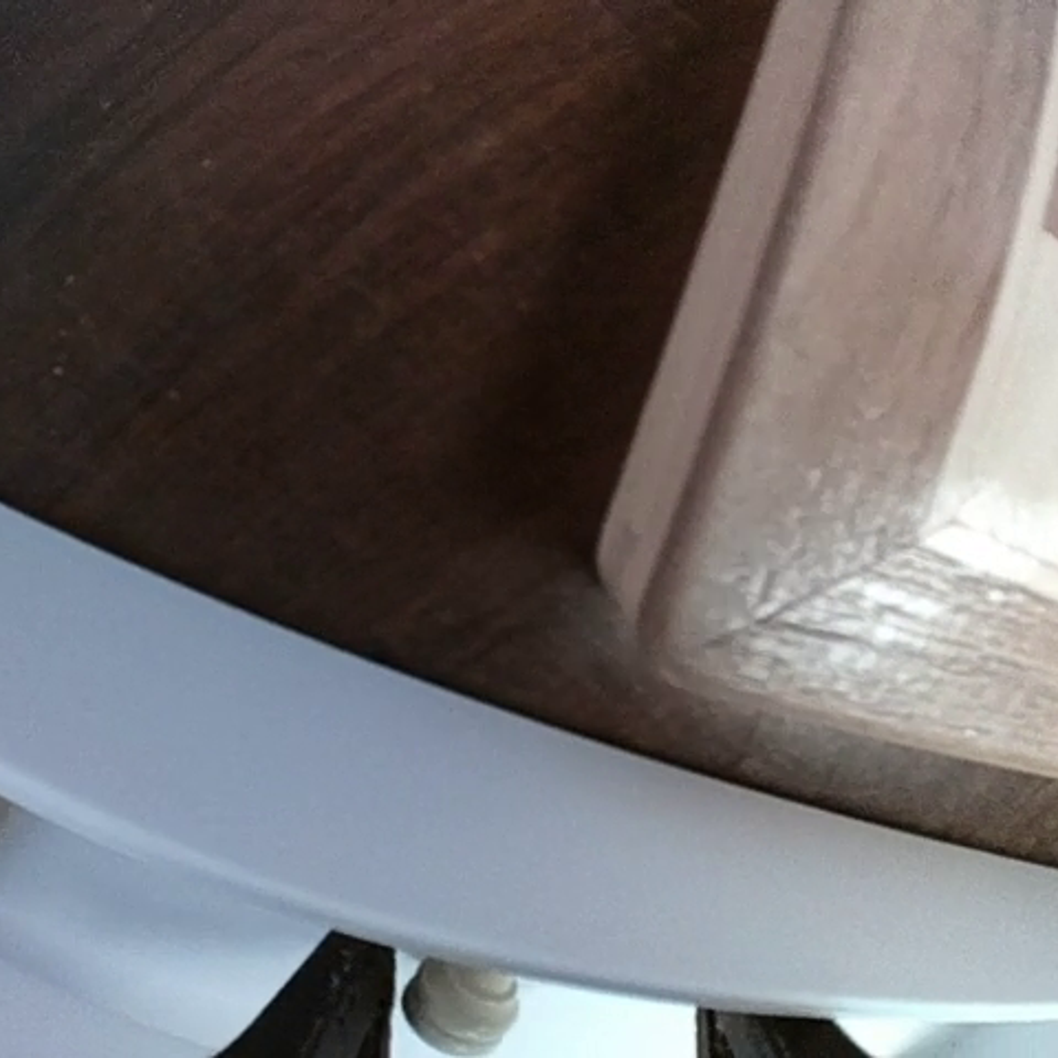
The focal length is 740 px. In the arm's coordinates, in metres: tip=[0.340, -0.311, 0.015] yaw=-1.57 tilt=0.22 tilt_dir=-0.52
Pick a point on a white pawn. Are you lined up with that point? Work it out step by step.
White pawn: at (463, 1008)
Going straight down, the gripper lands at: (542, 904)
Offset right in the image ≈ -0.012 m
Offset up in the image ≈ -0.010 m
Image right, in the arm's axes = (cos(yaw), sin(yaw)) = (cos(-1.57), sin(-1.57)) = (0.001, -1.000)
Image up, in the arm's axes = (-sin(yaw), cos(yaw)) = (1.000, 0.001)
Move = offset right · image right + offset up · image up = -0.012 · (0.001, -1.000) + (-0.010) · (1.000, 0.001) = (-0.010, 0.012) m
Target = tip + move = (0.340, -0.311) + (-0.010, 0.012) = (0.330, -0.299) m
Distance to move = √((-0.010)² + 0.012²) = 0.016 m
Lined up (within 0.02 m)? 0.016 < 0.02, so yes
